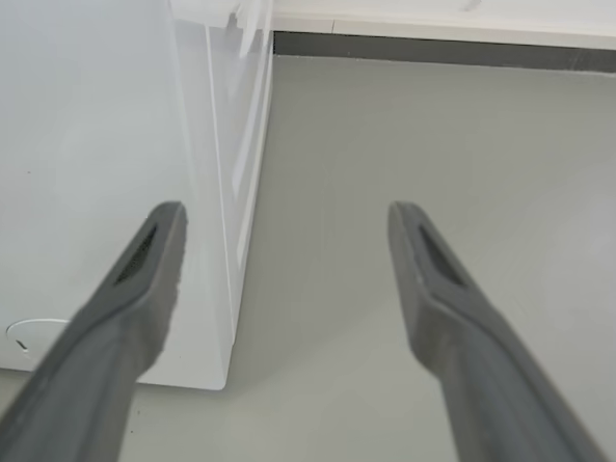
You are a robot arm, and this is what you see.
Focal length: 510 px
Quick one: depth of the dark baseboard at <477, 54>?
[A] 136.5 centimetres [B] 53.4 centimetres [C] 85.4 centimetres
C
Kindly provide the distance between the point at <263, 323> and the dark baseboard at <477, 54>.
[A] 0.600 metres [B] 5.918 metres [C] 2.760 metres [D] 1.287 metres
A
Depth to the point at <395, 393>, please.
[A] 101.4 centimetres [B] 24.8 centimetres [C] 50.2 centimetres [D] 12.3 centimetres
C
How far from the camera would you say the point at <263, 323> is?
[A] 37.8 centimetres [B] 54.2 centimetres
B
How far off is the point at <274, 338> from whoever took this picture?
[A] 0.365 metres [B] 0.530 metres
B
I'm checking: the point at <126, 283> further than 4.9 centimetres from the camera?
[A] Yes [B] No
A
